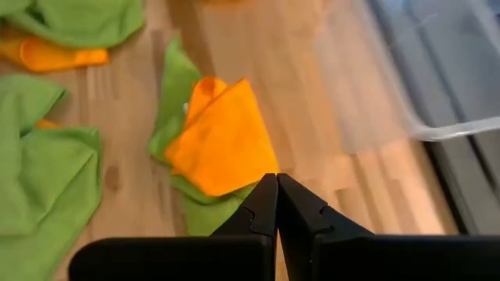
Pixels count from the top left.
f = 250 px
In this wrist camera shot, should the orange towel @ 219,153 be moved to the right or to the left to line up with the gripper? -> right
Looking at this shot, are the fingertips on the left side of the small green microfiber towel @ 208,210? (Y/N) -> N
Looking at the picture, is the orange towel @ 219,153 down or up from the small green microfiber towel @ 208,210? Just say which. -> up
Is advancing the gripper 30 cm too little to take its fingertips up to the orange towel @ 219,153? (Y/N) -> N
